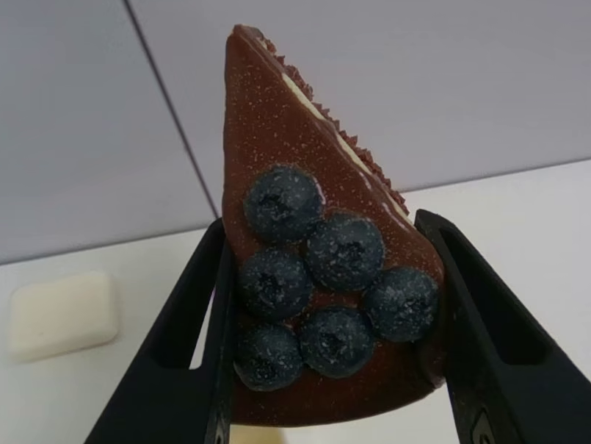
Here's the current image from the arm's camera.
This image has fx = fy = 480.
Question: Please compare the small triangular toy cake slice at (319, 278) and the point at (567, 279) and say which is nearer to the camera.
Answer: the small triangular toy cake slice at (319, 278)

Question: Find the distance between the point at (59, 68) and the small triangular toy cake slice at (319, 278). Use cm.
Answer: around 24.0 cm

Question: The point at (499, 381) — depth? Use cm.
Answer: around 8.1 cm

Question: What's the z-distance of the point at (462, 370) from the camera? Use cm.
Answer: around 9.9 cm

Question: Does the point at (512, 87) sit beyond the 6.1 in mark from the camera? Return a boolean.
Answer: true

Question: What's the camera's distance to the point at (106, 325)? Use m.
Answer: around 0.384 m

